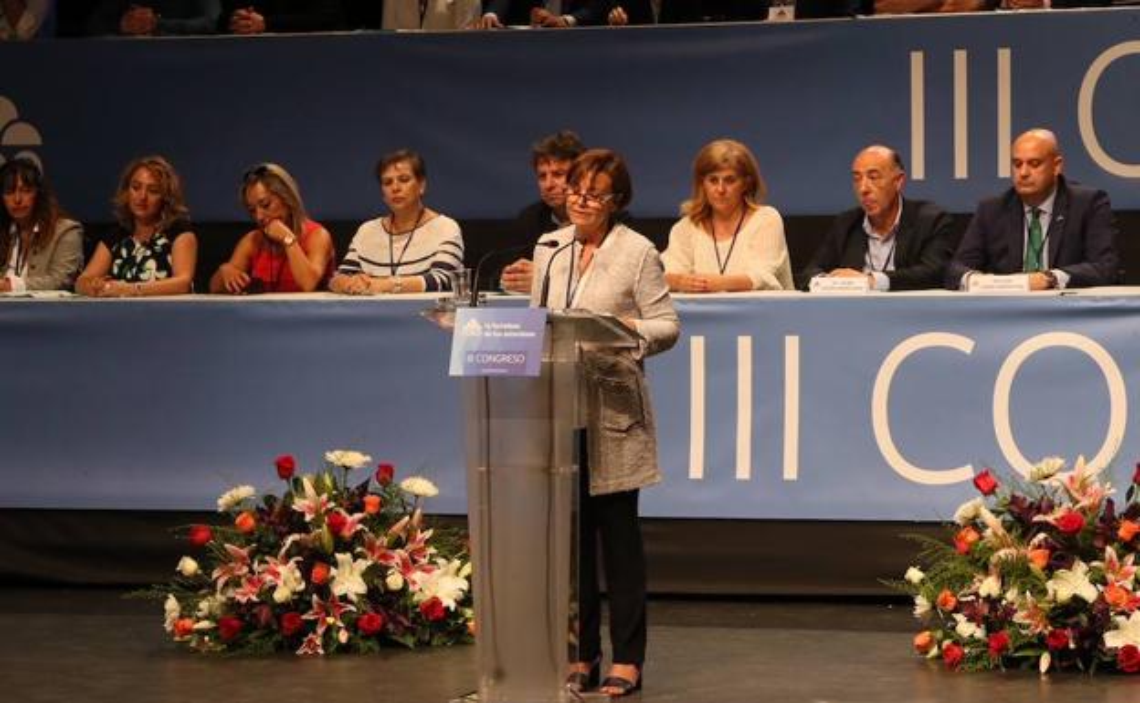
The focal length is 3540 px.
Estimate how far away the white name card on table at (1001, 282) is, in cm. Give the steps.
Edges: (965, 283), (1029, 284)
Actual size across the line of sight ~ 20.4 cm
Apparent size = sqrt((1029 - 965)**2 + (284 - 283)**2) = 64 px
Depth = focal length * actual size / apparent size = 3540 * 20.4 / 64 = 1128.4 cm
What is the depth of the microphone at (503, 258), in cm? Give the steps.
Edges: (521, 247), (481, 296)
Actual size across the line of sight ~ 15.3 cm
Apparent size = sqrt((521 - 481)**2 + (296 - 247)**2) = 63 px
Depth = focal length * actual size / apparent size = 3540 * 15.3 / 63 = 859.7 cm
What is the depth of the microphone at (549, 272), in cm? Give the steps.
Edges: (572, 236), (566, 308)
Actual size across the line of sight ~ 18.4 cm
Apparent size = sqrt((572 - 566)**2 + (308 - 236)**2) = 72 px
Depth = focal length * actual size / apparent size = 3540 * 18.4 / 72 = 904.7 cm
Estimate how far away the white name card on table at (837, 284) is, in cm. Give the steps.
Edges: (808, 284), (870, 285)
Actual size across the line of sight ~ 20.3 cm
Apparent size = sqrt((870 - 808)**2 + (285 - 284)**2) = 62 px
Depth = focal length * actual size / apparent size = 3540 * 20.3 / 62 = 1159.1 cm
